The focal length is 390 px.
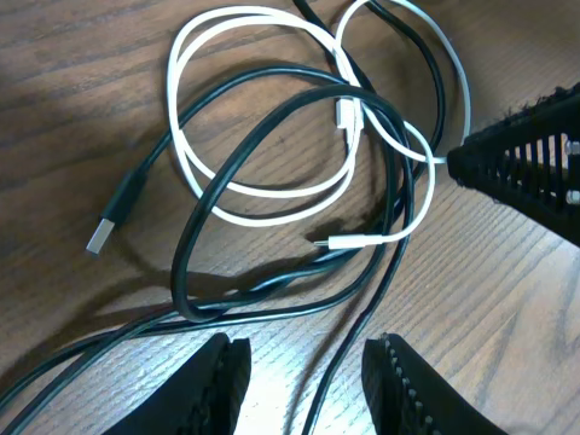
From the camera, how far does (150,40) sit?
16.8cm

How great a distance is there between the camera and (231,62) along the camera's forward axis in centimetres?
18.1

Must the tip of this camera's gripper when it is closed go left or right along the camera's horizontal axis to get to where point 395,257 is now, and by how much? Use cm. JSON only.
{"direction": "right", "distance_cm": 5.1}

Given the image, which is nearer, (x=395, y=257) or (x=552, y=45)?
(x=395, y=257)

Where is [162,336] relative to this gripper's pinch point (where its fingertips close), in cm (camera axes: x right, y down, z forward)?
(-5.4, 1.3, 6.2)

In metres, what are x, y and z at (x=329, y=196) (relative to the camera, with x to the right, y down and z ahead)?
(0.019, -0.010, 0.193)

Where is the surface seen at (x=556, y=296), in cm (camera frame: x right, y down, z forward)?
(17.8, 5.3, 25.2)

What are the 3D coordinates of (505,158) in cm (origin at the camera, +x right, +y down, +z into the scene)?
(9.5, -2.6, 16.8)

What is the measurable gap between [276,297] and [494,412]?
15.3 centimetres

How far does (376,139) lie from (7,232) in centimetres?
16.7

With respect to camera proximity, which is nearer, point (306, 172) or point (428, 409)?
point (428, 409)

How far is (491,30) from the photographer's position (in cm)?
25.5

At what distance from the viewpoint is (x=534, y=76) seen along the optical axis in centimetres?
26.8

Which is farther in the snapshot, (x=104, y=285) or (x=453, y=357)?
(x=453, y=357)

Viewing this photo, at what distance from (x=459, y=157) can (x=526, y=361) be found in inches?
5.62

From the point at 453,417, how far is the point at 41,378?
0.466 feet

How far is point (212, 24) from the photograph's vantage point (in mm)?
180

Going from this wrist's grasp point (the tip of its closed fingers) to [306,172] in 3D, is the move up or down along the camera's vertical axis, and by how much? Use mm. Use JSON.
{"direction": "up", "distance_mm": 56}

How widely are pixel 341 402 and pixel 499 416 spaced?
0.109m

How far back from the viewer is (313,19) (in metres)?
0.198

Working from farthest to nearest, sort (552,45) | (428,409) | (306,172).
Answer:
1. (552,45)
2. (306,172)
3. (428,409)

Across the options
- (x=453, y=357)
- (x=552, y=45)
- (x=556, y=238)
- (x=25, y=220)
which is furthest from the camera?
(x=552, y=45)

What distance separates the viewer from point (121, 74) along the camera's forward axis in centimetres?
16.2

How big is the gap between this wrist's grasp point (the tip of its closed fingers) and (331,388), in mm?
100

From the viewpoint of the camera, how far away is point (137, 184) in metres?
0.158

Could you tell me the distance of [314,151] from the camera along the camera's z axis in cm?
19.3

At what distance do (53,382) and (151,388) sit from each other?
0.033 metres
